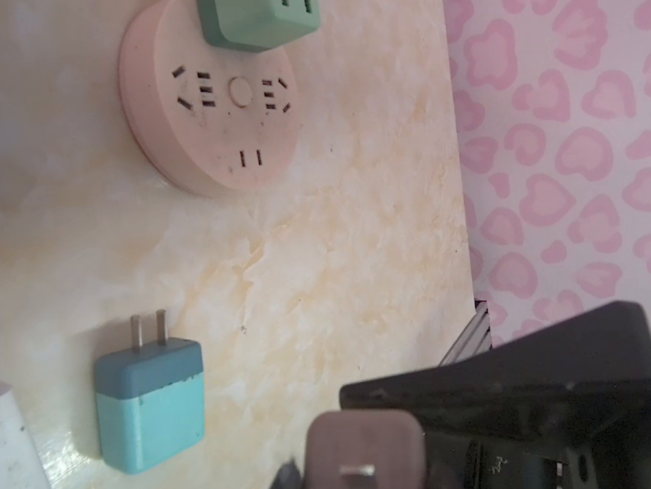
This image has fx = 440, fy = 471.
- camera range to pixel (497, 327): 70.7 centimeters
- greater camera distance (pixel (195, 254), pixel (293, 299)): pixel (293, 299)
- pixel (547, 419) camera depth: 11.9 centimeters
